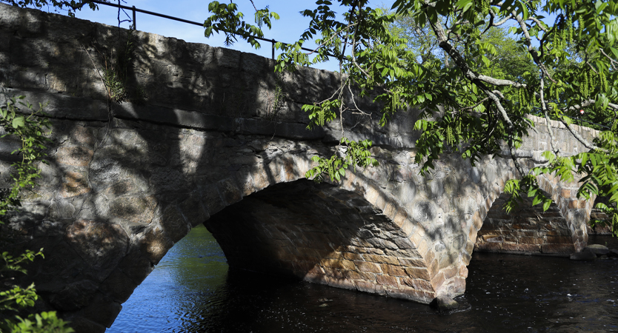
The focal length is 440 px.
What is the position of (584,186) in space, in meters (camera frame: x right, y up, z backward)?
(1.36, -0.10, -2.16)

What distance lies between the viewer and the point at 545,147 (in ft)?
25.0

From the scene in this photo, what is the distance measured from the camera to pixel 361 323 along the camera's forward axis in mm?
5148

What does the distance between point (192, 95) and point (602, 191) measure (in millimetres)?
2807

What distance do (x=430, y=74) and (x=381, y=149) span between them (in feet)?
6.17

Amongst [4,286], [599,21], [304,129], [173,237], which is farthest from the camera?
[304,129]

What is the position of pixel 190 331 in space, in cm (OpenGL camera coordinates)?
(-134, -187, -497)

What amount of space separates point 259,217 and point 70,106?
373 cm

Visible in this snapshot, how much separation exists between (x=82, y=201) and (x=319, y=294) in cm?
418

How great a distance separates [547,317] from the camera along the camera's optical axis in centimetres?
520

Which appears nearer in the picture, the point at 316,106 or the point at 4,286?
the point at 4,286

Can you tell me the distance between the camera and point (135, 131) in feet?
10.5

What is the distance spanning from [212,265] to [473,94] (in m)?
6.57

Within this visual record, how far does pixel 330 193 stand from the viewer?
4.65 m

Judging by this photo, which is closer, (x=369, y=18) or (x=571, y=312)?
(x=369, y=18)

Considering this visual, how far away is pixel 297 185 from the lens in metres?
4.48

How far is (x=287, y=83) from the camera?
4043 millimetres

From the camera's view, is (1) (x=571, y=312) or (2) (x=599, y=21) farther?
(1) (x=571, y=312)

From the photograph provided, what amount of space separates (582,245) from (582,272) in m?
1.97

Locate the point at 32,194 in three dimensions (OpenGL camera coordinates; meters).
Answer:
(-1.76, -0.18, -2.79)

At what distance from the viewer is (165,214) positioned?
3.25 m

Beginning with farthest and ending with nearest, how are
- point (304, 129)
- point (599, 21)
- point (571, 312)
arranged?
point (571, 312) > point (304, 129) > point (599, 21)

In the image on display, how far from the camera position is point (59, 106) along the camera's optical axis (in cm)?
289
